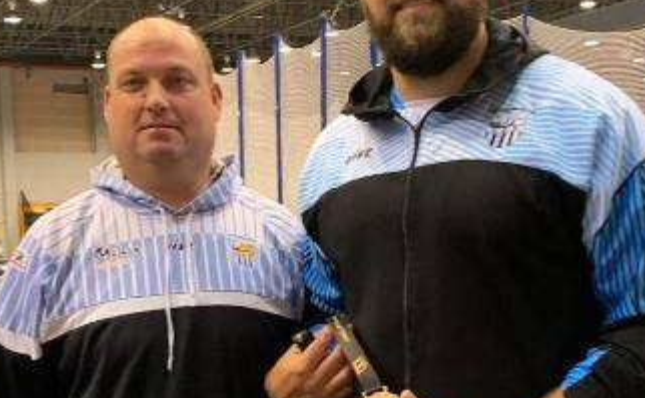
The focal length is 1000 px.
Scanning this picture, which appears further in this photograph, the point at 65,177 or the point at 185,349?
the point at 65,177

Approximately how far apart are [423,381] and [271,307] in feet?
1.50

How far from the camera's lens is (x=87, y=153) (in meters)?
27.9

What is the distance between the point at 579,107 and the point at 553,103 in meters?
0.04

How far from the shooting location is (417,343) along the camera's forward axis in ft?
5.17

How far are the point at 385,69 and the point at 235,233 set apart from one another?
17.9 inches

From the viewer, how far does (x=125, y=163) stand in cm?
196

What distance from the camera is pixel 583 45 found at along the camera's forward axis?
658 cm

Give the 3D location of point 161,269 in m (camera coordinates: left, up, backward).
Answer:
(0.31, -0.13, -1.90)

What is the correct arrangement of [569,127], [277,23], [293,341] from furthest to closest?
[277,23], [293,341], [569,127]

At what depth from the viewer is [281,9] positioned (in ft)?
76.1

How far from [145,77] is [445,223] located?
70 cm

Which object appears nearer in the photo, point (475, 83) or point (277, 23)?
point (475, 83)

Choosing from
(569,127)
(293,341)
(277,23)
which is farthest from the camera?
(277,23)

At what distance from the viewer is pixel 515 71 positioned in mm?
1637

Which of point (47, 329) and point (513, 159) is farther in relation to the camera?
point (47, 329)

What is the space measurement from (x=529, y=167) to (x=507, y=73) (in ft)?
0.60

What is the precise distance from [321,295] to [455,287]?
1.22 feet

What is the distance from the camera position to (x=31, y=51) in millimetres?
26767

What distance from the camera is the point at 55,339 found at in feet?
6.20

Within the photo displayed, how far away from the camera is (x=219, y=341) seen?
188cm

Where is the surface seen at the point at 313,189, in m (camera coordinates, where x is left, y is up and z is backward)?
(0.02, 0.02, -1.84)

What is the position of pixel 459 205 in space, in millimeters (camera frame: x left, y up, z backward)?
(-212, -9, -1548)
